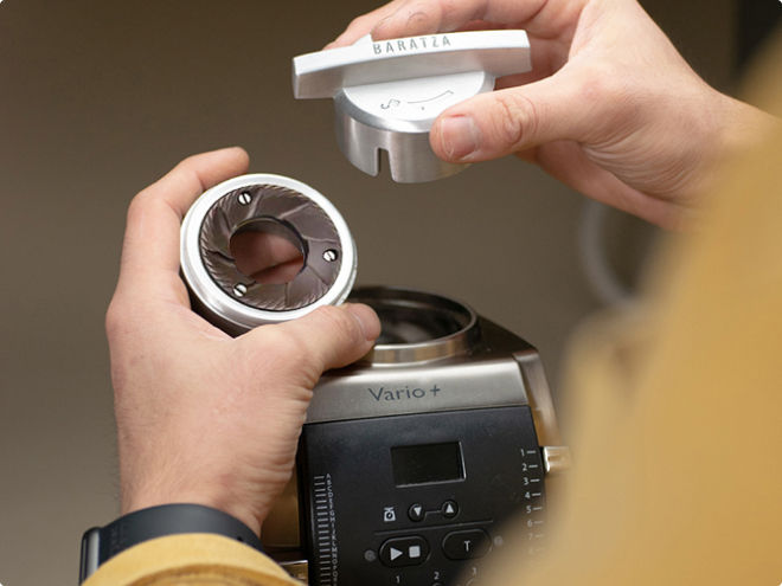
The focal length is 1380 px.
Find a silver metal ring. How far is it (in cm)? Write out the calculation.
Location: (274, 217)
Edges: (181, 258), (354, 244)
Apparent size = sqrt((354 - 181)**2 + (258 - 244)**2) = 174 px
Physical size ~ 6.5 cm
Depth = focal length * physical size / apparent size = 1380 * 6.5 / 174 = 51.6 cm
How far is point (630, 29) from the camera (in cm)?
56.9
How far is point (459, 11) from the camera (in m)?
0.594
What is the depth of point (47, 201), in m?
0.745
